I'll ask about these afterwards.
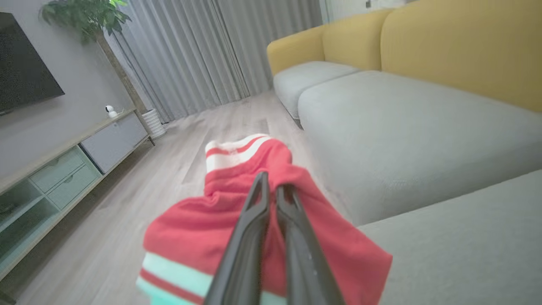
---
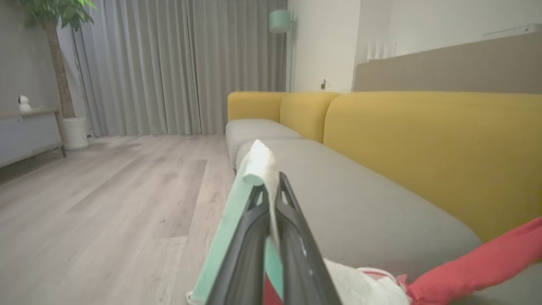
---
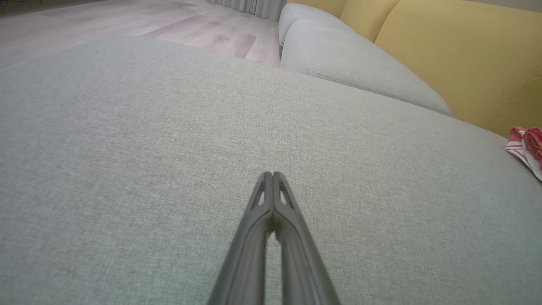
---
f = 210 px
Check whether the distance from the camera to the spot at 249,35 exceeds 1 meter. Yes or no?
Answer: Yes.
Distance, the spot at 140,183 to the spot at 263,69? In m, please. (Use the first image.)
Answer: 2.48 meters.
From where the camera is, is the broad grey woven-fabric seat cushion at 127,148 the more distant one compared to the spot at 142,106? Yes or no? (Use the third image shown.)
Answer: No.
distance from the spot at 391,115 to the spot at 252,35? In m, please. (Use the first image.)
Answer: 3.01 meters.
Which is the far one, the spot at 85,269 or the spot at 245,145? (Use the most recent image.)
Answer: The spot at 245,145.
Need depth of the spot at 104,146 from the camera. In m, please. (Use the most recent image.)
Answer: 0.17 meters.
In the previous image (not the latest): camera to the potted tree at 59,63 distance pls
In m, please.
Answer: 2.16 meters.
